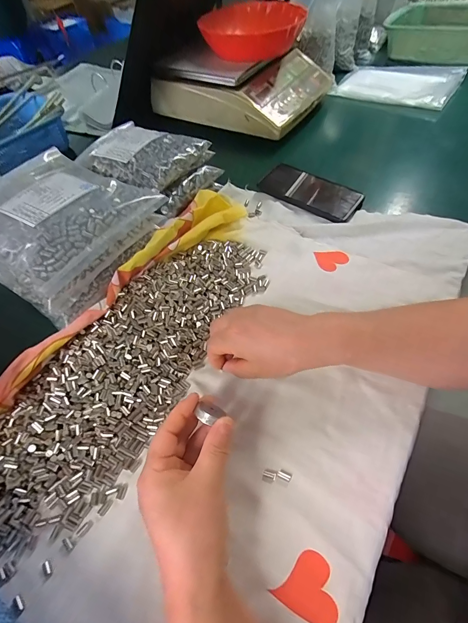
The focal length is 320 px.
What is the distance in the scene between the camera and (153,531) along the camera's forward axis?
0.214 metres

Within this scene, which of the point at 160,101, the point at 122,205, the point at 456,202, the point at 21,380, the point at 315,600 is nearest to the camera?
the point at 315,600

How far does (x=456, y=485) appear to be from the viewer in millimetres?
382

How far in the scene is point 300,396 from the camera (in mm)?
324

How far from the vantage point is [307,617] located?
227 mm

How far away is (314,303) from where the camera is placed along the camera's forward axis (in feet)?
1.304

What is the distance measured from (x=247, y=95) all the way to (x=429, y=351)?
563 millimetres

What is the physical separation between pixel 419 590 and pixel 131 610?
31.9cm

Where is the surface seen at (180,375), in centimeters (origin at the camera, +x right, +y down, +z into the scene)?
(-5.9, 7.1, 35.0)

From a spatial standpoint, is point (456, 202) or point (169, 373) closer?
point (169, 373)

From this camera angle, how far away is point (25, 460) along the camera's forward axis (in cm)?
29.9

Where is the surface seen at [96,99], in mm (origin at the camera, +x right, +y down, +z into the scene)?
(-337, -519, 783)

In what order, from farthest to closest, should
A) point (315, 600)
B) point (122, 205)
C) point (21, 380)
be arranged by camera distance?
point (122, 205) > point (21, 380) > point (315, 600)

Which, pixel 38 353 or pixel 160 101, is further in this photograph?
pixel 160 101

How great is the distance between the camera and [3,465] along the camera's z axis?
297 mm

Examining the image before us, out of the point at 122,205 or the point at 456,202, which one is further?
the point at 456,202

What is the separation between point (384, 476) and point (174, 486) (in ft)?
0.605

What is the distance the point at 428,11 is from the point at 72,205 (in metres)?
1.063

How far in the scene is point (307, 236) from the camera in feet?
1.524

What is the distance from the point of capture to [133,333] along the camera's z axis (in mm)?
367

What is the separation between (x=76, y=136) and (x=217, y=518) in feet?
2.686

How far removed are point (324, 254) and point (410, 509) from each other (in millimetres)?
346

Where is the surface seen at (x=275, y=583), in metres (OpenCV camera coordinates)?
(0.032, 0.210, 0.240)
